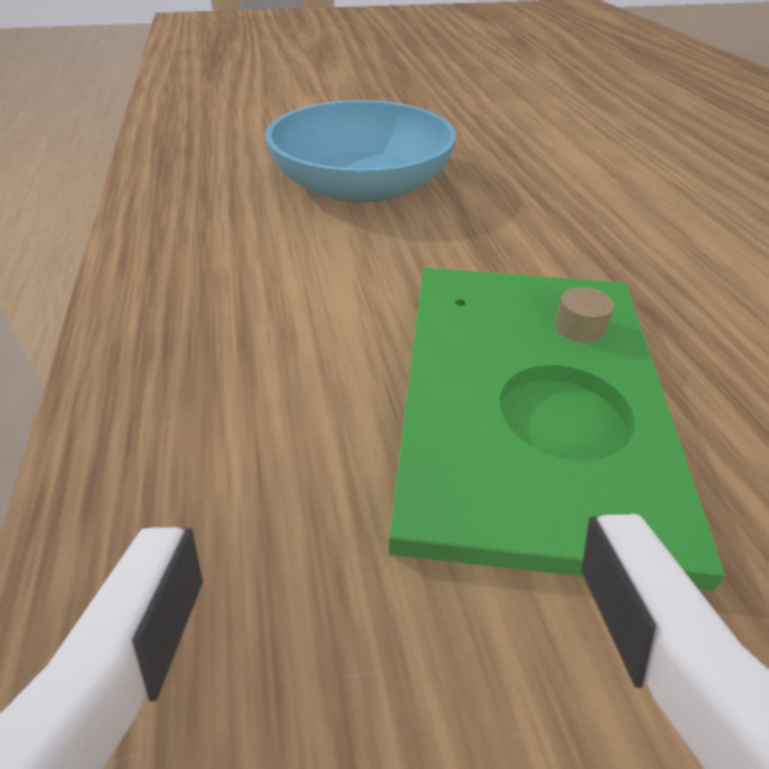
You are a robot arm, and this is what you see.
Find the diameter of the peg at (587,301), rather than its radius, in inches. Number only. 0.8
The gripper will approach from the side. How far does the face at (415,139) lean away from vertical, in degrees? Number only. 40
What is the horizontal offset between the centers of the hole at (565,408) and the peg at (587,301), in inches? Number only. 1.9
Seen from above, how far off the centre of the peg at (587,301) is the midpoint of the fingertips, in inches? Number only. 5.8
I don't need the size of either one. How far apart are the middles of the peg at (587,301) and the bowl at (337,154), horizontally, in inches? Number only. 7.2
